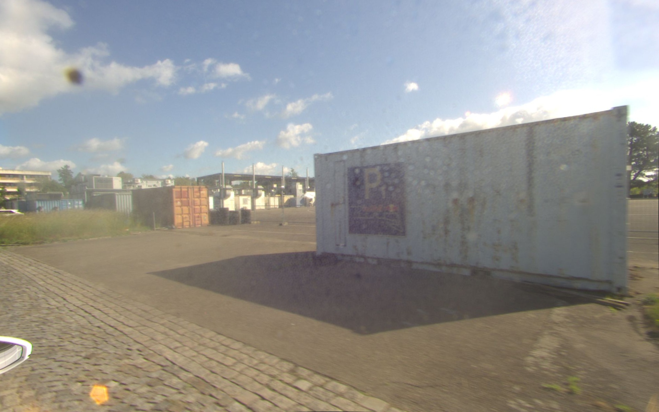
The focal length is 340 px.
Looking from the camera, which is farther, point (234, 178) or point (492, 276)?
point (234, 178)

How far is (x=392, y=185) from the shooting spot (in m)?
7.14

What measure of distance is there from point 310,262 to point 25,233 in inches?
629

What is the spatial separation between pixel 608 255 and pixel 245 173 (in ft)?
220

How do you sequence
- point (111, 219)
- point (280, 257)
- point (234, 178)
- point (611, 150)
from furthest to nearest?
point (234, 178) > point (111, 219) > point (280, 257) > point (611, 150)

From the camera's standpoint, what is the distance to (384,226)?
24.0 ft

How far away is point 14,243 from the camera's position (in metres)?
15.3

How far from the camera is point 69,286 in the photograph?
657 centimetres

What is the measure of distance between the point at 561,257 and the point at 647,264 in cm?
325

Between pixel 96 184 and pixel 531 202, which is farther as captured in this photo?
pixel 96 184

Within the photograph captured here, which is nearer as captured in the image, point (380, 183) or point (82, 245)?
point (380, 183)

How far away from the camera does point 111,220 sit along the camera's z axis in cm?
1835

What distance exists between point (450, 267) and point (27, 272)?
964 centimetres

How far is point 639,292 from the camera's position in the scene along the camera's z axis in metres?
5.02

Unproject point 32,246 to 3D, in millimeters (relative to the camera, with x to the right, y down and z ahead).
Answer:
(-11915, 1328, 13498)

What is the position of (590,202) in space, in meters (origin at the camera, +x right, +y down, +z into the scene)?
(3.88, -0.14, 5.01)

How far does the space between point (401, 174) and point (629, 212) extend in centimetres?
362

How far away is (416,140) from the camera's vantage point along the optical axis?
267 inches

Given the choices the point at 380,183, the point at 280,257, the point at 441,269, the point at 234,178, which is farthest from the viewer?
the point at 234,178

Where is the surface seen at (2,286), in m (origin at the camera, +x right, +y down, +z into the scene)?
(-6.37, 1.39, 6.55)

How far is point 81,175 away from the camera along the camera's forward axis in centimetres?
5121

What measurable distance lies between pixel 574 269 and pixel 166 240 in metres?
13.4

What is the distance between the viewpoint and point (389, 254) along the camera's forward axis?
287 inches
